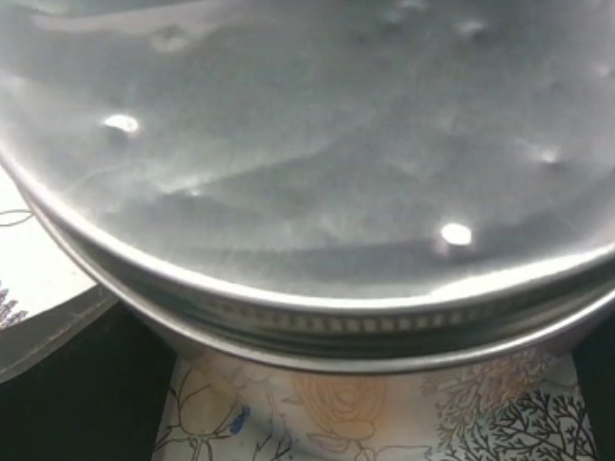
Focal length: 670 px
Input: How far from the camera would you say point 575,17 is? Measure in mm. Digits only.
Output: 57
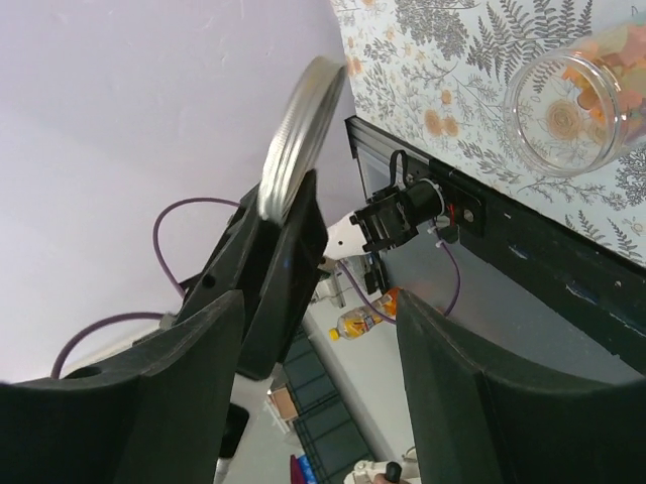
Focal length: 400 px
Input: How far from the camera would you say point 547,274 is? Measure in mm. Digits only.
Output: 483
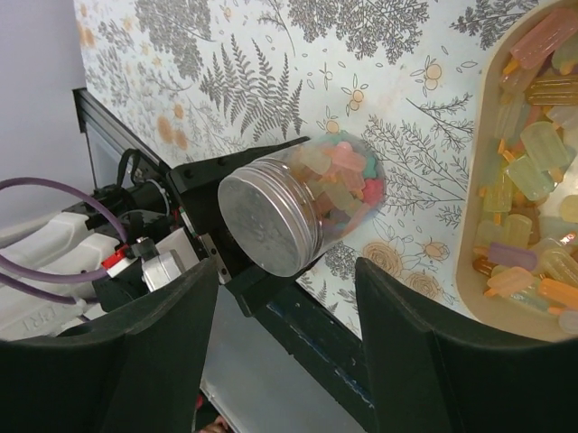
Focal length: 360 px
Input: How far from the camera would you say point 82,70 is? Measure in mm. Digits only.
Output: 666
